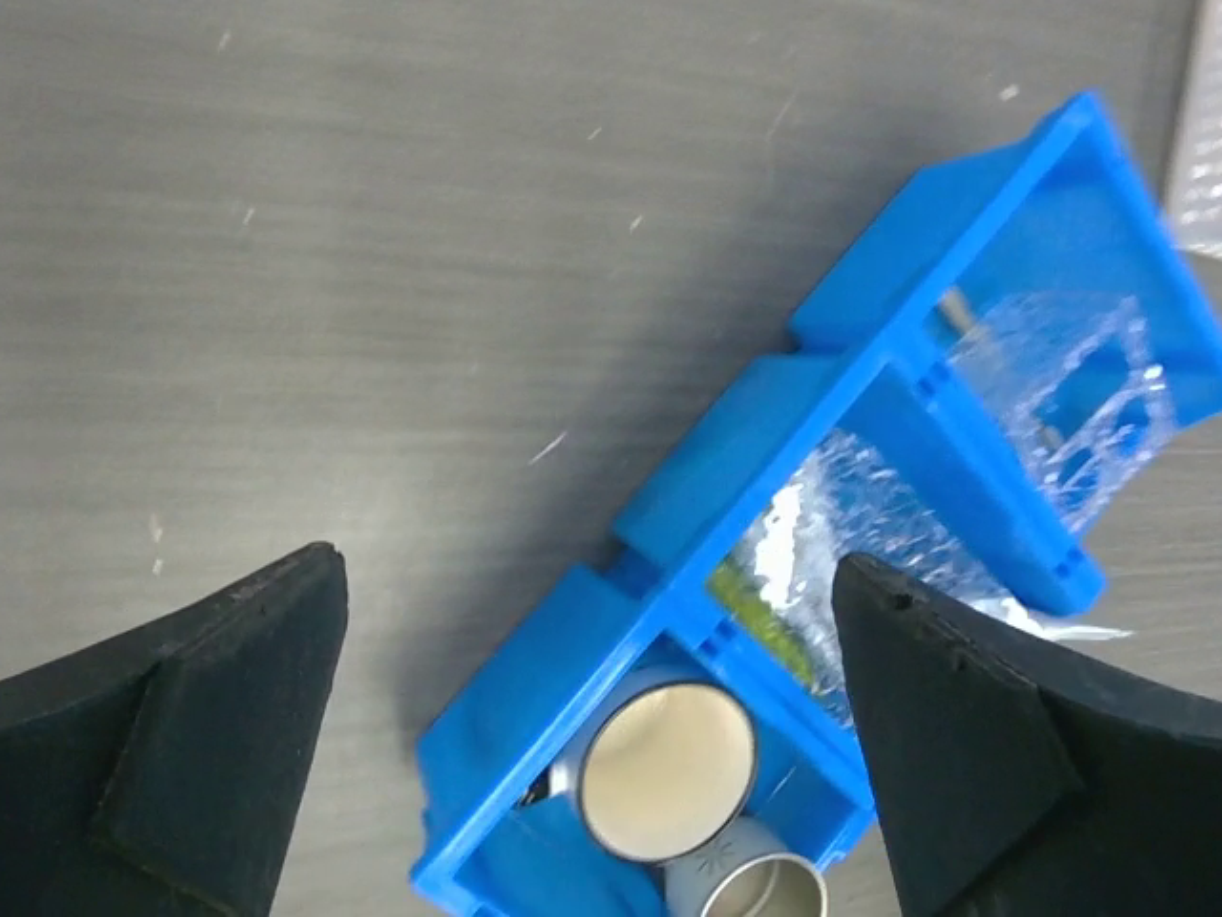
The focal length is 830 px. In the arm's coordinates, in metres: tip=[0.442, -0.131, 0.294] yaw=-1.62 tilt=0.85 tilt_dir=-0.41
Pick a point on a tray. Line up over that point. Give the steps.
Tray: pixel (1077, 373)
Where the gripper would land: (385, 454)
Error right in the picture ≈ 0.369 m
Error up in the picture ≈ 0.039 m
Picture right, in the arm's axes = (cos(yaw), sin(yaw)) = (cos(-1.62), sin(-1.62)) = (-0.049, -0.999)
Picture up, in the arm's axes = (-sin(yaw), cos(yaw)) = (0.999, -0.049)
Move = error right × picture right + error up × picture up = 0.369 × (-0.049, -0.999) + 0.039 × (0.999, -0.049) = (0.021, -0.371) m
Target = tip + move = (0.442, -0.131) + (0.021, -0.371) = (0.463, -0.502) m
Length of the move = √(0.021² + (-0.371)²) = 0.372 m
Lined up already (within 0.02 m)? 0.372 ≥ 0.02, so no
